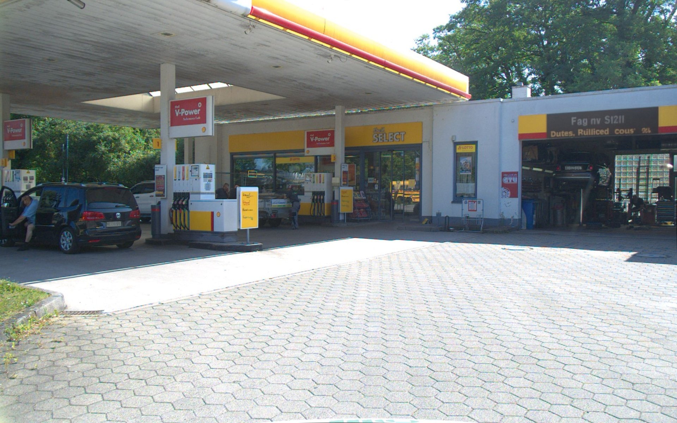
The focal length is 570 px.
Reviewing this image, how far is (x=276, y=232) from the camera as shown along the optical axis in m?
19.6

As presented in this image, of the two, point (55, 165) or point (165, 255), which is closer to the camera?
point (165, 255)

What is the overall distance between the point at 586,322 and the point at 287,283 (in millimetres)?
4740

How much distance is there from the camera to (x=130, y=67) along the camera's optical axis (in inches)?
638

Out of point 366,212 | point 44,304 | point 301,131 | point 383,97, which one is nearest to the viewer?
point 44,304

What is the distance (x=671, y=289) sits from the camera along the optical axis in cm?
885

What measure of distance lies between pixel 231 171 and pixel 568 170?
1557 cm

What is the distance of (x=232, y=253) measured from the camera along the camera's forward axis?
1339cm

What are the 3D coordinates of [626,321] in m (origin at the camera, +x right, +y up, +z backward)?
(3.42, -1.30, -6.88)

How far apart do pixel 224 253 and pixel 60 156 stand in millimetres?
32883

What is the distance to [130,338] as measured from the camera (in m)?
6.21

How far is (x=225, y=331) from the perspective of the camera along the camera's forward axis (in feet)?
21.5

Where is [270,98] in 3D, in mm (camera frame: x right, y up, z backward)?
(-2794, 4011, -21788)

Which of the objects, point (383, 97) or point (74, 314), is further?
point (383, 97)

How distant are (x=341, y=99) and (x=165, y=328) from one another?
16068 millimetres

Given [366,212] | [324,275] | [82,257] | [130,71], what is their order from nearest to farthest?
[324,275] < [82,257] < [130,71] < [366,212]

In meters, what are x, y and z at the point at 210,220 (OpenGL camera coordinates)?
(-3.45, -0.31, -14.72)

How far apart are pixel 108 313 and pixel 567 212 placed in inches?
923

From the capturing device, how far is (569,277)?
10.00 meters

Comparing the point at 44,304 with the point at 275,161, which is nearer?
the point at 44,304

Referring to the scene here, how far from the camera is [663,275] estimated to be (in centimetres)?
1005

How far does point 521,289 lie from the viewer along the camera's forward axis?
8.96 metres

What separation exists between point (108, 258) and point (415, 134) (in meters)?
13.3
